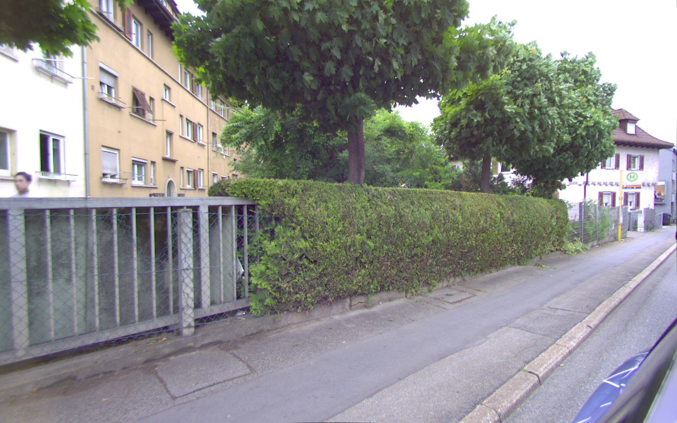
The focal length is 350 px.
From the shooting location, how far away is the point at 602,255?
10862mm

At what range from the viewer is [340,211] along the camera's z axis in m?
4.14

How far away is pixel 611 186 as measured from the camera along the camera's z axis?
26848 millimetres

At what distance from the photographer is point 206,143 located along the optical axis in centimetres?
2475

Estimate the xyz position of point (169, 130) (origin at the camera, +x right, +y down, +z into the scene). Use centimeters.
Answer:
(-875, -396, 1864)

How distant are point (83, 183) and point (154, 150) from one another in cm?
563

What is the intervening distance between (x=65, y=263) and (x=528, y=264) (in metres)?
8.89

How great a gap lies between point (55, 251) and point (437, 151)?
13340mm

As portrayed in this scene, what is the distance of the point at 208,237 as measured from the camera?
11.0ft

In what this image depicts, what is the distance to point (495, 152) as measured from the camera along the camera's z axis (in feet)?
23.8

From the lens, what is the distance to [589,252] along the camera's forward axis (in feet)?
37.0

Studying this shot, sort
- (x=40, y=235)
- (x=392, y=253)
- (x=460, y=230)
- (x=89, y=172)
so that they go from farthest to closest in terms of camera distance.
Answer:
1. (x=89, y=172)
2. (x=460, y=230)
3. (x=392, y=253)
4. (x=40, y=235)

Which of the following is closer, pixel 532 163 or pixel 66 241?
pixel 66 241

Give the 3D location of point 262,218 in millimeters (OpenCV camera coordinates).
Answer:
(-763, 116, 3741)

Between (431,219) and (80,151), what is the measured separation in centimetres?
1194

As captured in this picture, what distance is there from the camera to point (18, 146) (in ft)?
29.6

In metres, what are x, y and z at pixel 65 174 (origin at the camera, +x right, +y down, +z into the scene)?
(-8.29, -0.97, 10.81)

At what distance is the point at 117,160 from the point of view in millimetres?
14022

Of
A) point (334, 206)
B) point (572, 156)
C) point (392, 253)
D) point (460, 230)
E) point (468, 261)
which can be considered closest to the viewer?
point (334, 206)

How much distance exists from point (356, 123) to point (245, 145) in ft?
27.4

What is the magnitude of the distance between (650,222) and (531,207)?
2414 cm

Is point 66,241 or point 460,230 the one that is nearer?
point 66,241

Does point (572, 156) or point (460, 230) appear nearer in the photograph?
point (460, 230)
